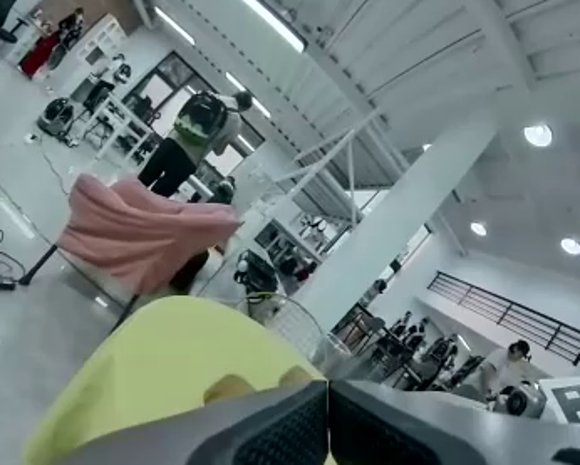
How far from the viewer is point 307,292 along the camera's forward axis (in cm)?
151.9

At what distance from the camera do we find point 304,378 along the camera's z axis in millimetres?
495

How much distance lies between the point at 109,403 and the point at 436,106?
292.3 centimetres

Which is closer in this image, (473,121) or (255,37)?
(473,121)

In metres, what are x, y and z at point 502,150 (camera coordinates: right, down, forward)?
(4.187, -1.782, 4.018)

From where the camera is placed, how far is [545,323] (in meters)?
3.95

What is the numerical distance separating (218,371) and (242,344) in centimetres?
14.5

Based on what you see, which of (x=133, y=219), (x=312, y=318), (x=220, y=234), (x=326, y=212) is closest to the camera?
(x=133, y=219)

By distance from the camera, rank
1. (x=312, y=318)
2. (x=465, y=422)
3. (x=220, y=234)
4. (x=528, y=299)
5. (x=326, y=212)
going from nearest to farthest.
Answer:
(x=465, y=422) < (x=220, y=234) < (x=312, y=318) < (x=326, y=212) < (x=528, y=299)

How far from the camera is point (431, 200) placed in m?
1.49

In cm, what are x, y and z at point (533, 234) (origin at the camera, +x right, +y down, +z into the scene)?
(603.1, -10.4, 467.7)

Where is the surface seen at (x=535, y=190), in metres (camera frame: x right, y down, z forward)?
(5.080, -1.028, 3.907)

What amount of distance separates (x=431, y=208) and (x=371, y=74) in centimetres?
192.2

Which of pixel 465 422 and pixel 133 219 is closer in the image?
pixel 465 422

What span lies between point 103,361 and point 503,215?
7581mm

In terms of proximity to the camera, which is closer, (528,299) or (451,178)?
(451,178)

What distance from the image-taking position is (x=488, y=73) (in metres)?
1.45

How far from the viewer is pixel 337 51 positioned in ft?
8.50

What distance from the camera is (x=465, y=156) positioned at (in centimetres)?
151.2

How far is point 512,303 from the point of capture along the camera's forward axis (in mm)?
4846

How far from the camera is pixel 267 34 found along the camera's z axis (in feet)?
10.65

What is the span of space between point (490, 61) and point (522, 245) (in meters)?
6.30

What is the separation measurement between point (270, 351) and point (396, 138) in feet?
10.73
